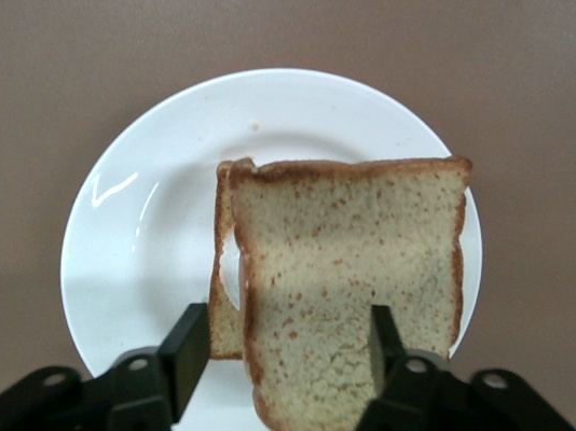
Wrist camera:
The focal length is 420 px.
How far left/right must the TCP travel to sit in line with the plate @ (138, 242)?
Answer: 88 millimeters left.
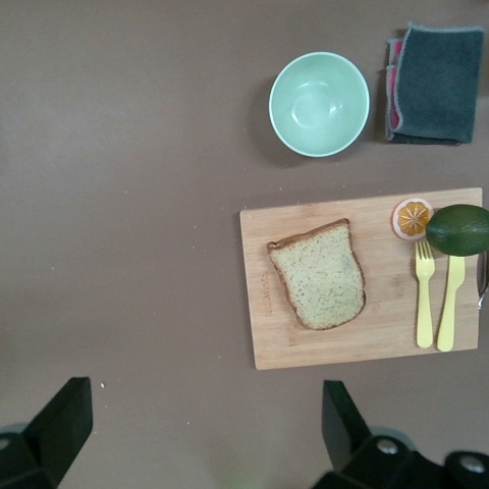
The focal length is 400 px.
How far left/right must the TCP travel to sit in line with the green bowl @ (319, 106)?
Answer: 121 millimeters right.
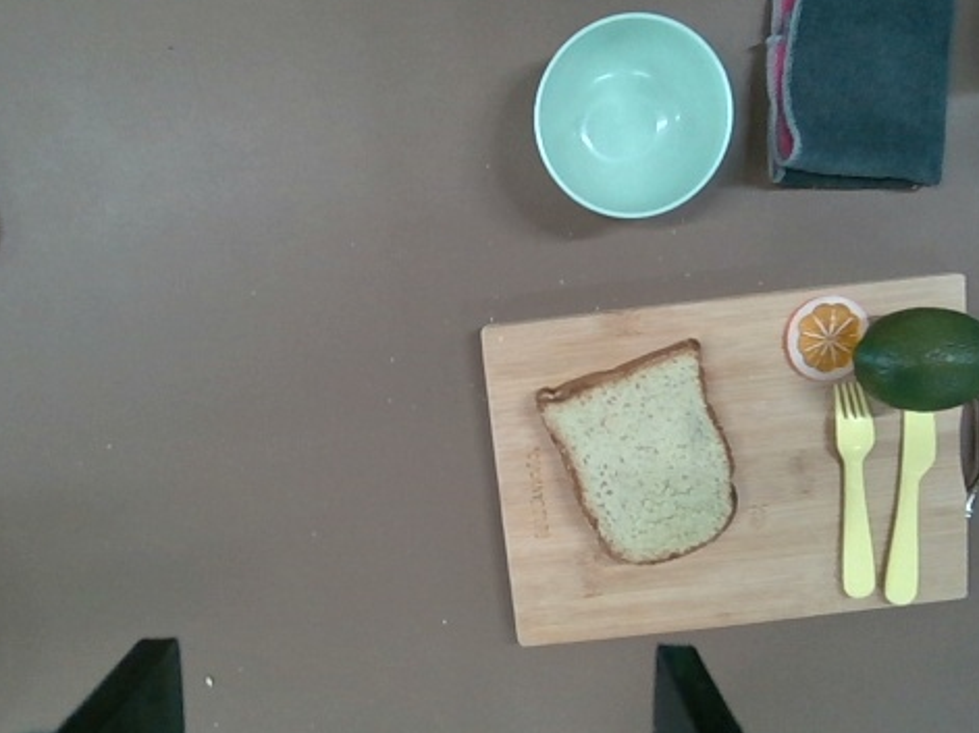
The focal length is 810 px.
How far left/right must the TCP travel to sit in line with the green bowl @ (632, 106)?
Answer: 114 millimeters right.
